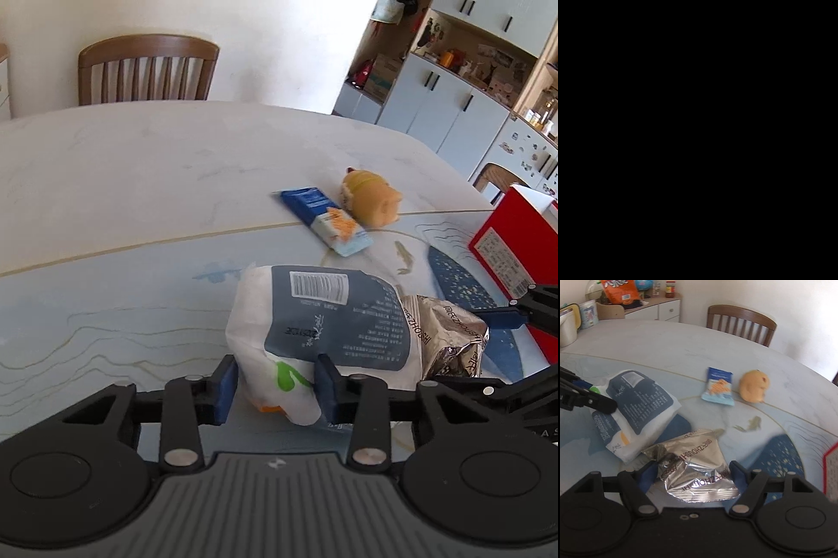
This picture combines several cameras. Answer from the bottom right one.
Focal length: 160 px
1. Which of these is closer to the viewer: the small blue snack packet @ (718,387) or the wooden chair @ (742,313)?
The small blue snack packet
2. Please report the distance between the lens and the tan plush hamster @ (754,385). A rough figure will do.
9 inches
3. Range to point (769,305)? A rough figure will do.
29 inches
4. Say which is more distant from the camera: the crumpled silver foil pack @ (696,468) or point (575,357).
Point (575,357)
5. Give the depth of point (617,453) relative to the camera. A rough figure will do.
6 inches
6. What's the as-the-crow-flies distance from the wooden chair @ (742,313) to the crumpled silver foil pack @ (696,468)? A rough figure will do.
40 inches
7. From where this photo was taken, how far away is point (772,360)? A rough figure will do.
15 inches
